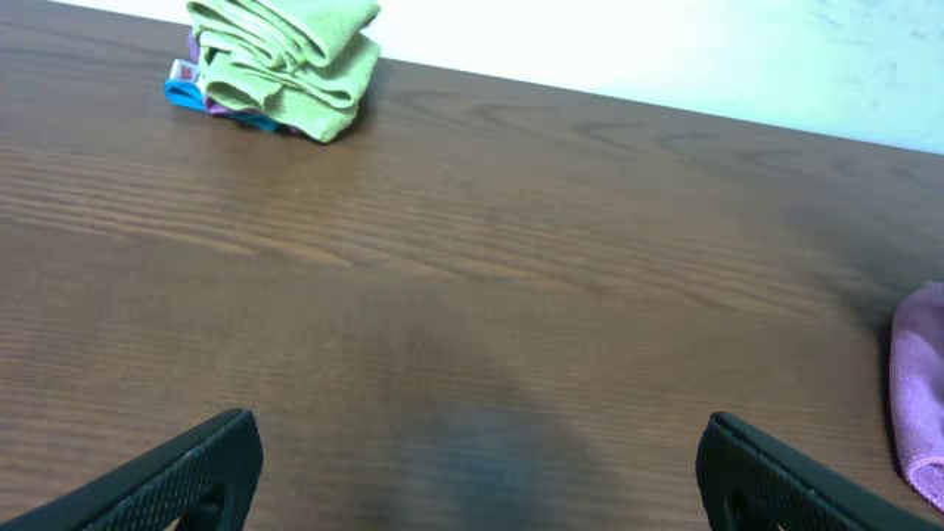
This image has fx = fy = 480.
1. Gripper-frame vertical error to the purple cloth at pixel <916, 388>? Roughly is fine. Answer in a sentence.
Shift 14cm down.
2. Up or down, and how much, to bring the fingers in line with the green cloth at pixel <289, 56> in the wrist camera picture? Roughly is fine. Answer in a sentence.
Moving 6cm up aligns it.
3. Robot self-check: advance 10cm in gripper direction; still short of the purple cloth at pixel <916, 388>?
Yes
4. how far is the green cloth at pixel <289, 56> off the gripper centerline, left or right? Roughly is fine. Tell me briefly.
Approximately 14cm to the left.
